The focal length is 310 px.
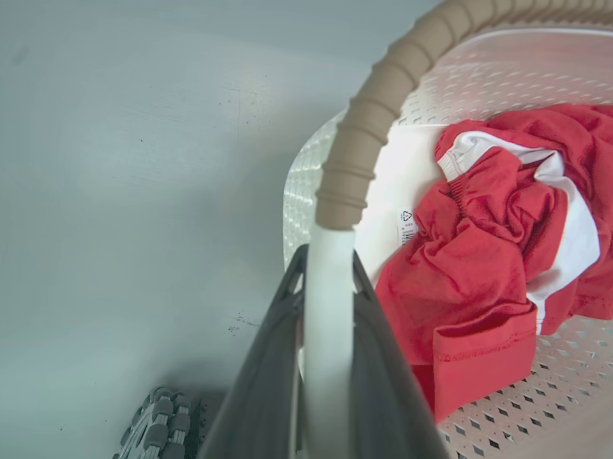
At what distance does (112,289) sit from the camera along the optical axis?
1.184 ft

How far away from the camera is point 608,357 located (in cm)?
21.6

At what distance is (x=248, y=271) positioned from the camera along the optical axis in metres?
0.42

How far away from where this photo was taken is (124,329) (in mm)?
380

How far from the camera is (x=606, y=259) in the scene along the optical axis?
19.0 centimetres

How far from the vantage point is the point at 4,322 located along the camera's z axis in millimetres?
329

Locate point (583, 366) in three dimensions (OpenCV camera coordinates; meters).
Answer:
(0.220, 0.109, 0.223)

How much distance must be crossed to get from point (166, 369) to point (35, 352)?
0.14 m

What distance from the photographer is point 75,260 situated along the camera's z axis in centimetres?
34.0

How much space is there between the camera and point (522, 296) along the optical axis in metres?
0.18

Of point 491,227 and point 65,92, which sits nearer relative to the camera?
point 491,227

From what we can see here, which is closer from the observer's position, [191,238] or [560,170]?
[560,170]

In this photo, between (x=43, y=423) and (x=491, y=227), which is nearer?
(x=491, y=227)

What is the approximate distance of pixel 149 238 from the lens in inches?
14.27

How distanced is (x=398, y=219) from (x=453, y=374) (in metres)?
0.10

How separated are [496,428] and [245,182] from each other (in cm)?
34.2

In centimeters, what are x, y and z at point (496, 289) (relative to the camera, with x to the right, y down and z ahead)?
(11.2, 3.6, 17.5)

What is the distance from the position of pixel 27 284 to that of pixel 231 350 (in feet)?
0.80

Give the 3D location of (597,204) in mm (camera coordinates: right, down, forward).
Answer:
(180, -16, 178)

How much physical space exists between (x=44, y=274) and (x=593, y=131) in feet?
1.60
